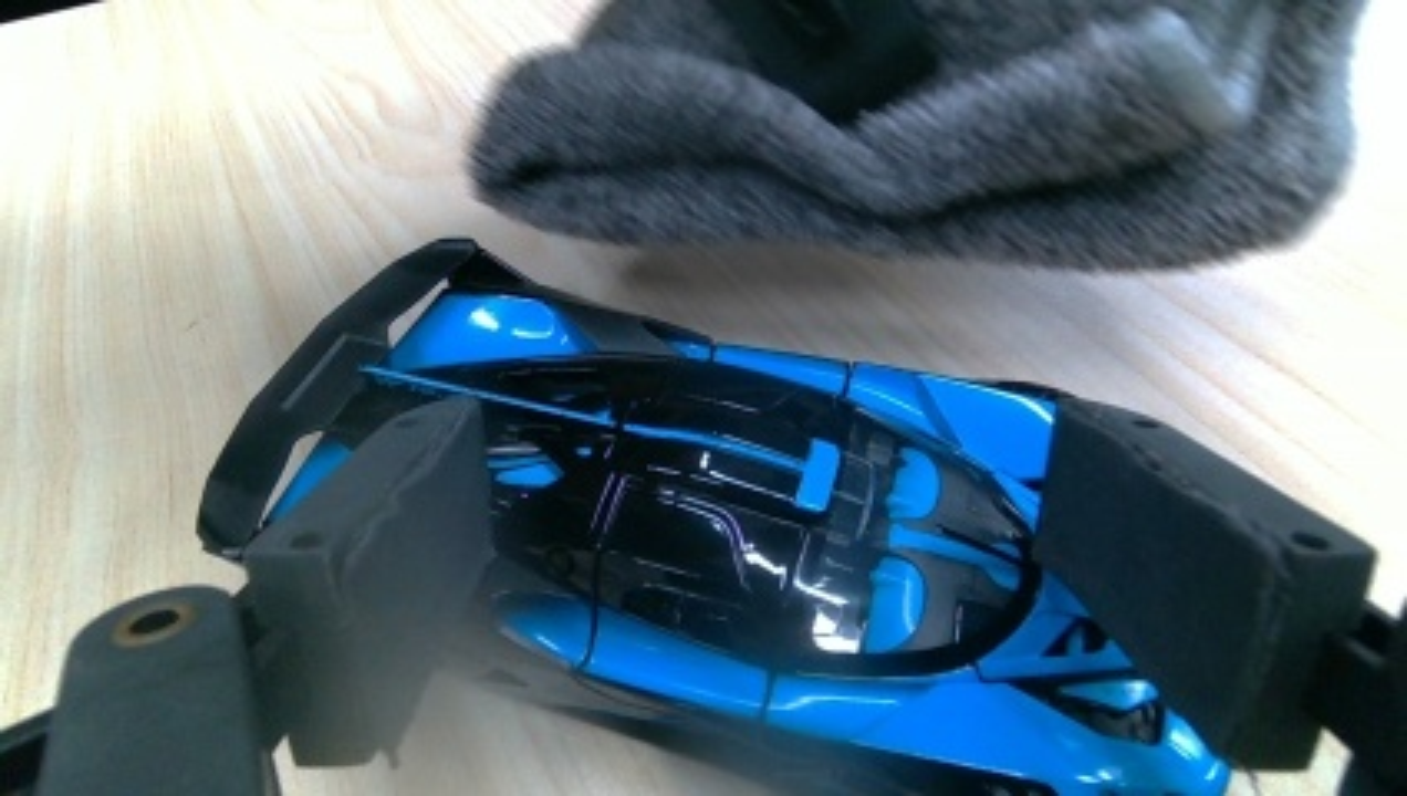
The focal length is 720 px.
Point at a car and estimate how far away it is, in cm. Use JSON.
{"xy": [764, 578], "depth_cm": 9.3}
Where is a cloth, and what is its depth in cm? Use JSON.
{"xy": [1119, 134], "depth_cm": 9.8}
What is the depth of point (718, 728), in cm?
9.1
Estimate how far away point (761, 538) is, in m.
0.095
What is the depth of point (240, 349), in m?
0.167
